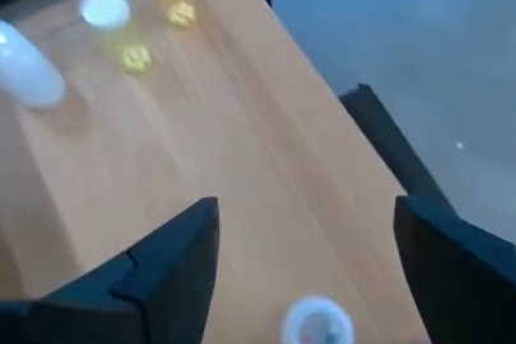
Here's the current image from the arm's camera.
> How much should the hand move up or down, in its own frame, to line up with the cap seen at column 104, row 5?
Up 4.5 cm
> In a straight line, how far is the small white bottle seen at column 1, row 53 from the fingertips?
Approximately 23.0 cm
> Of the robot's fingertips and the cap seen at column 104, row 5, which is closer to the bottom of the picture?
The robot's fingertips
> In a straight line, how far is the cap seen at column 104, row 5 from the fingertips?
Approximately 20.5 cm
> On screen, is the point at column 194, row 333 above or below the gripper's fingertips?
Below
